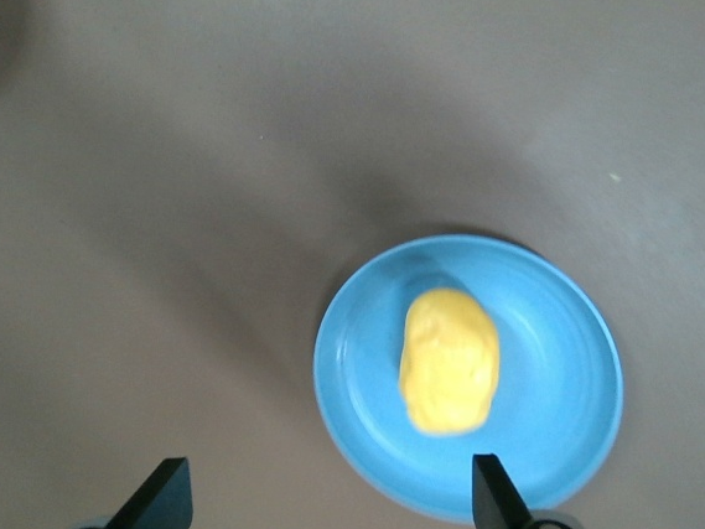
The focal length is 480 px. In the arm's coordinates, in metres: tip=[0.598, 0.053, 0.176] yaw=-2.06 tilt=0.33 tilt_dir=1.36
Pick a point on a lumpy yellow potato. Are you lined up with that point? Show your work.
Lumpy yellow potato: pixel (450, 366)
Going straight down, the gripper lands at: (409, 352)
Offset right in the image ≈ 0.025 m
Offset up in the image ≈ -0.004 m
Image right, in the arm's axes = (cos(yaw), sin(yaw)) = (cos(-2.06), sin(-2.06)) = (-0.470, -0.883)
Image up, in the arm's axes = (-sin(yaw), cos(yaw)) = (0.883, -0.470)
Move = offset right × image right + offset up × image up = 0.025 × (-0.470, -0.883) + (-0.004) × (0.883, -0.470) = (-0.015, -0.020) m
Goal = tip + move = (0.598, 0.053) + (-0.015, -0.020) = (0.583, 0.033) m
Length of the move = √((-0.015)² + (-0.020)²) = 0.025 m
Lined up (within 0.02 m)? 0.025 ≥ 0.02, so no
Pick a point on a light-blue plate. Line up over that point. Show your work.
Light-blue plate: pixel (551, 425)
Going straight down, the gripper lands at: (409, 352)
Offset right in the image ≈ 0.085 m
Offset up in the image ≈ -0.055 m
Image right, in the arm's axes = (cos(yaw), sin(yaw)) = (cos(-2.06), sin(-2.06)) = (-0.470, -0.883)
Image up, in the arm's axes = (-sin(yaw), cos(yaw)) = (0.883, -0.470)
Move = offset right × image right + offset up × image up = 0.085 × (-0.470, -0.883) + (-0.055) × (0.883, -0.470) = (-0.089, -0.049) m
Goal = tip + move = (0.598, 0.053) + (-0.089, -0.049) = (0.509, 0.004) m
Length of the move = √((-0.089)² + (-0.049)²) = 0.102 m
Lined up before moving (within 0.02 m)? 0.102 ≥ 0.02, so no
